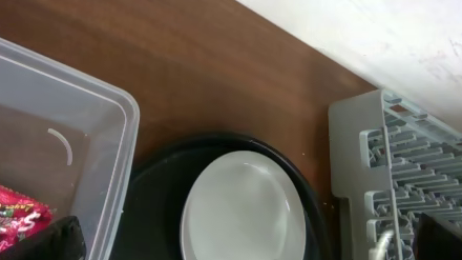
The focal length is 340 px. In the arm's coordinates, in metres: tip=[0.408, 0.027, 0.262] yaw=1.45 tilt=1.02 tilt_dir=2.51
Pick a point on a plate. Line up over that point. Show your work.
Plate: pixel (243, 218)
Spot straight below the gripper: (54, 242)
Offset right in the picture ≈ 0.206 m
Offset up in the picture ≈ 0.033 m
Picture right, in the arm's axes = (cos(yaw), sin(yaw)) = (cos(1.45), sin(1.45)) = (0.121, 0.993)
Picture up, in the arm's axes = (-sin(yaw), cos(yaw)) = (-0.993, 0.121)
Move = offset right · picture right + offset up · picture up = 0.206 · (0.121, 0.993) + 0.033 · (-0.993, 0.121) = (-0.008, 0.209) m
New position = tip + move = (0.408, 0.027) + (-0.008, 0.209) = (0.400, 0.236) m
Distance to move = √((-0.008)² + 0.209²) = 0.209 m
Already lined up (within 0.02 m)? 0.209 ≥ 0.02, so no
